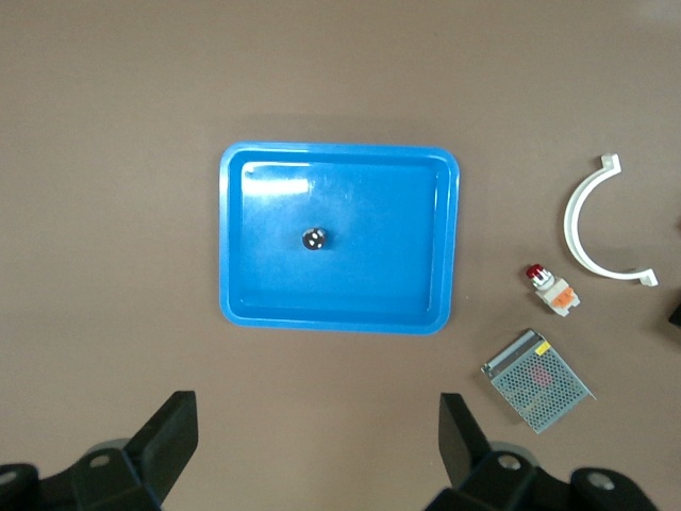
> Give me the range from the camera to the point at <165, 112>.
595 millimeters
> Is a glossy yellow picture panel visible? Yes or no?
no
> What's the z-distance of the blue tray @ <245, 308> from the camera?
617 millimeters
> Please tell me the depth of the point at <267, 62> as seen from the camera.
583 millimeters
